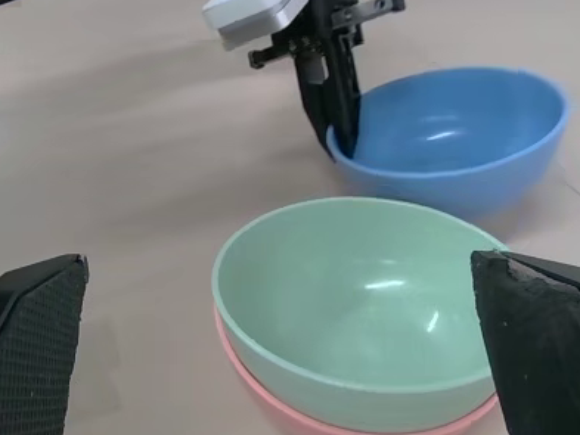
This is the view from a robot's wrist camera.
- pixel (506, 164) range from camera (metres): 0.32
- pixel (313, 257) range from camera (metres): 0.30
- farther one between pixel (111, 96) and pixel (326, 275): pixel (111, 96)
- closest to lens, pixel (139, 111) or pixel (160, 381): pixel (160, 381)
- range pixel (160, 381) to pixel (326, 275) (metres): 0.10
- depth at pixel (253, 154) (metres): 0.43
